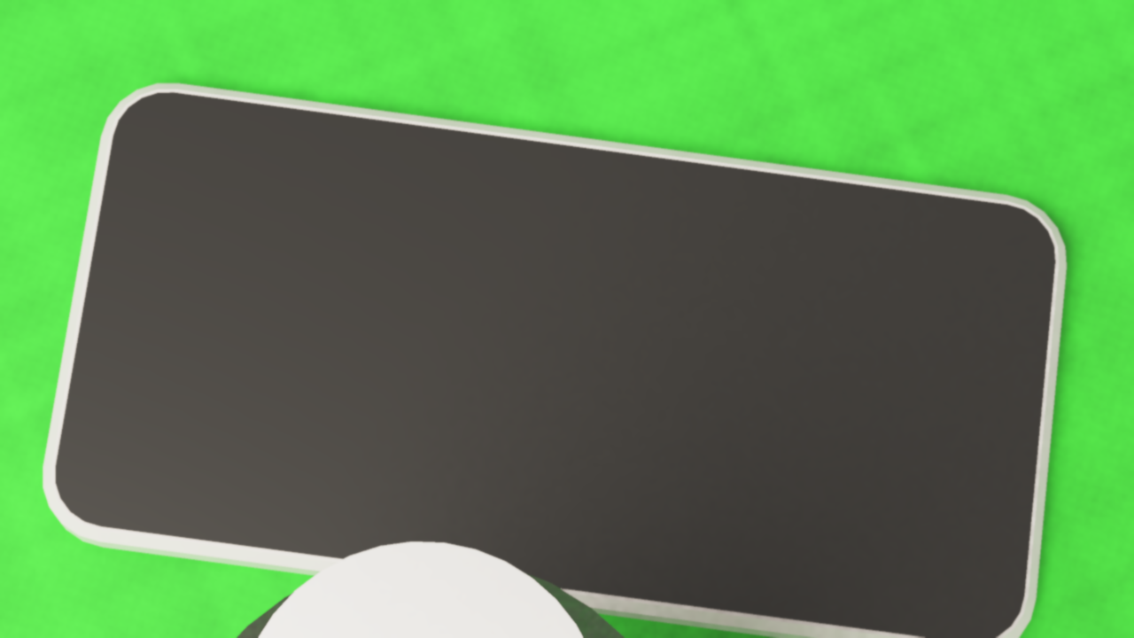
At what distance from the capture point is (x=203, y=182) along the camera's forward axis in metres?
0.489

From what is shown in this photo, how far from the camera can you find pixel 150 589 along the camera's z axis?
481 millimetres

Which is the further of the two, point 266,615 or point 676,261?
point 676,261

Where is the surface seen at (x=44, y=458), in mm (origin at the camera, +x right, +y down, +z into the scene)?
(-83, 22, 485)

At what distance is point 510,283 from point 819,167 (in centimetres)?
5.6

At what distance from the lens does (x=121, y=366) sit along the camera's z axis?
48.1 cm

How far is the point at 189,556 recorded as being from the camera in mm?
478

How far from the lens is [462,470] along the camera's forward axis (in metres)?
0.479

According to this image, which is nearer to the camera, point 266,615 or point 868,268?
point 266,615

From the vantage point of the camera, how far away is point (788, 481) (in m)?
0.480

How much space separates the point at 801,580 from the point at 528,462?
46mm

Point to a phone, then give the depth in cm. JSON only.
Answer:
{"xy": [560, 367], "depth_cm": 48.4}

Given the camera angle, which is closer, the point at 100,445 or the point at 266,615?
the point at 266,615

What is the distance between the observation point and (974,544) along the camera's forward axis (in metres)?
0.479

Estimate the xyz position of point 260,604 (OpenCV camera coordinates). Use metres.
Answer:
(-0.048, 0.045, 0.481)

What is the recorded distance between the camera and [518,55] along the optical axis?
505mm

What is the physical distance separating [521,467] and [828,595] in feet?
0.170

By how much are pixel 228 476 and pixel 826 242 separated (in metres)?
0.102
